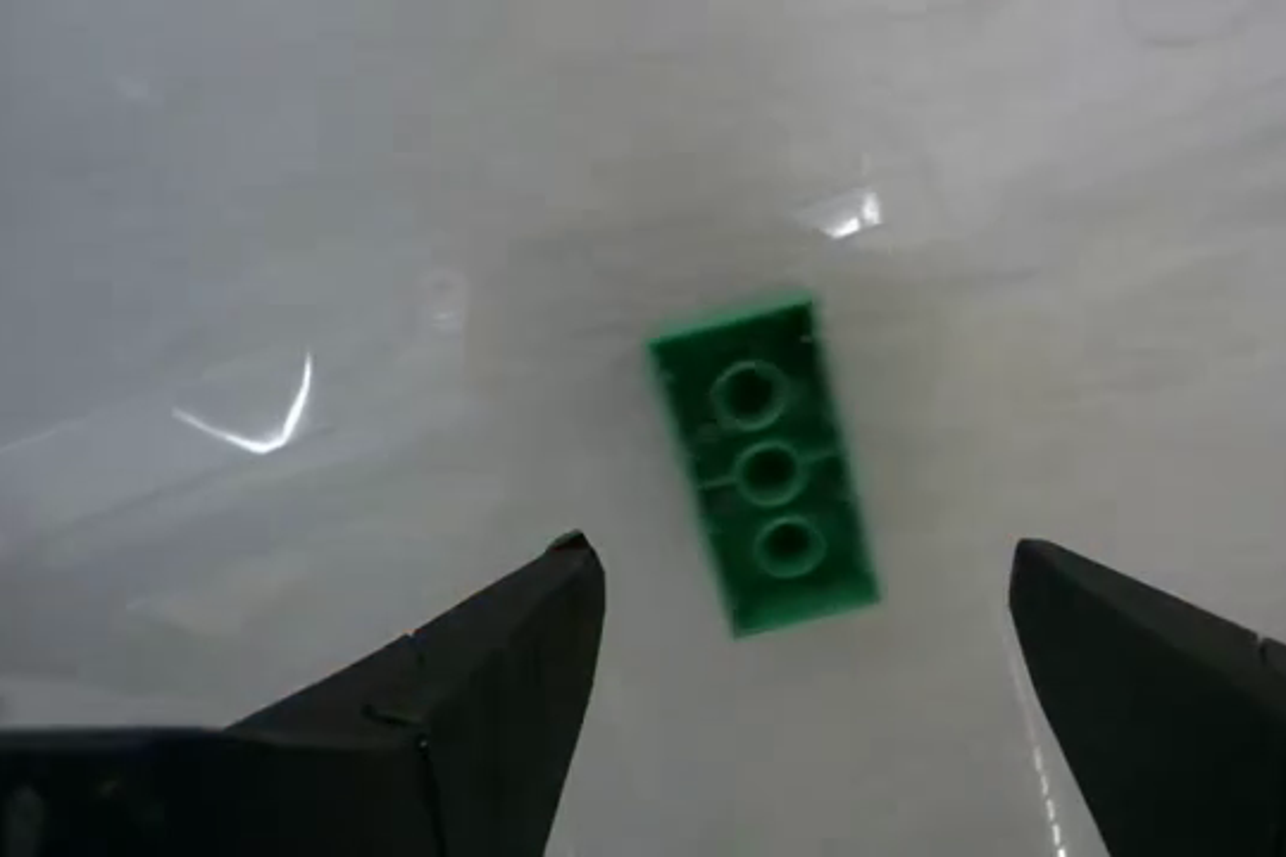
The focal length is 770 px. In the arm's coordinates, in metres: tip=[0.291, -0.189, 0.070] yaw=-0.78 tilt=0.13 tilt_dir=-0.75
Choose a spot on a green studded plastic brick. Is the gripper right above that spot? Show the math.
Green studded plastic brick: at (739, 360)
Going straight down, the gripper lands at: (770, 469)
Gap right in the picture ~ -0.006 m
Gap up in the picture ~ 0.021 m
Picture right, in the arm's axes = (cos(yaw), sin(yaw)) = (cos(-0.78), sin(-0.78)) = (0.711, -0.703)
Picture up, in the arm's axes = (-sin(yaw), cos(yaw)) = (0.703, 0.711)
Move = gap right * picture right + gap up * picture up = -0.006 * (0.711, -0.703) + 0.021 * (0.703, 0.711) = (0.010, 0.019) m
Target = tip + move = (0.291, -0.189) + (0.010, 0.019) = (0.301, -0.170) m
Length of the move = sqrt(0.010**2 + 0.019**2) = 0.021 m
Lined up (within 0.02 m)? 0.021 >= 0.02, so no
